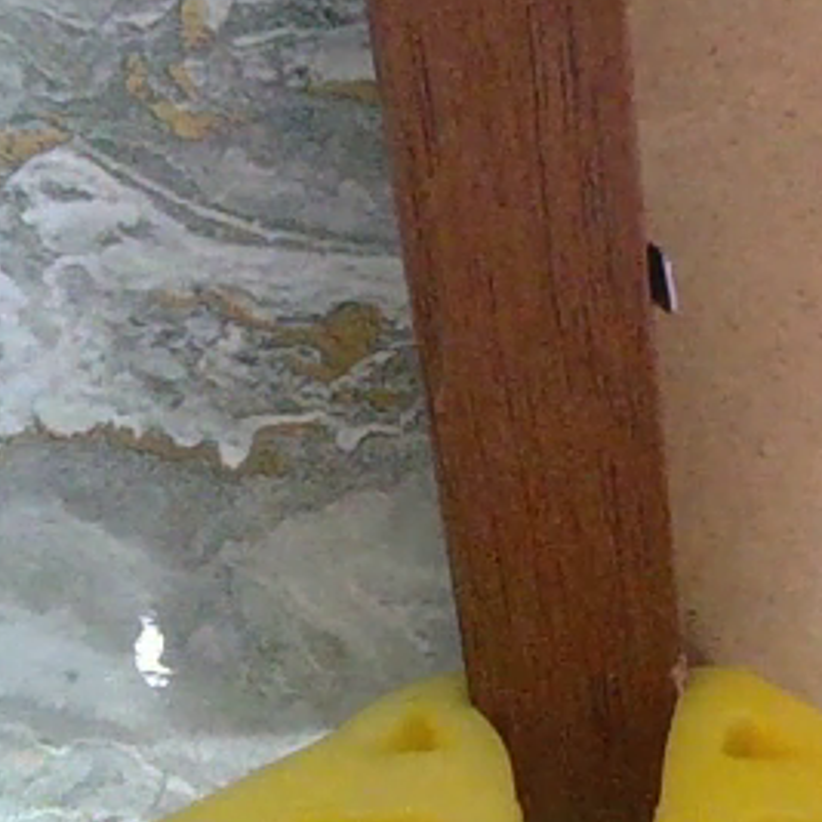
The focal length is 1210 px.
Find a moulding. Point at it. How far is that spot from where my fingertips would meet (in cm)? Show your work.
Where the fingertips would meet: at (592, 758), depth ≈ 9.3 cm
Moulding: at (503, 180), depth ≈ 7.5 cm
Forward = object depth − fingertip depth = 7.5 − 9.3 = -1.8 cm
Right of the fingertips ≈ -0.6 cm
Down from the fingertips ≈ -4.3 cm
Straight-line distance = √(forward² + right² + down²) = √((-1.8)² + (-0.6)² + (-4.3)²) = 4.7 cm
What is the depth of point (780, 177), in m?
0.089
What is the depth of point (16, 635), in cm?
9.5
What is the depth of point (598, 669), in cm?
8.5
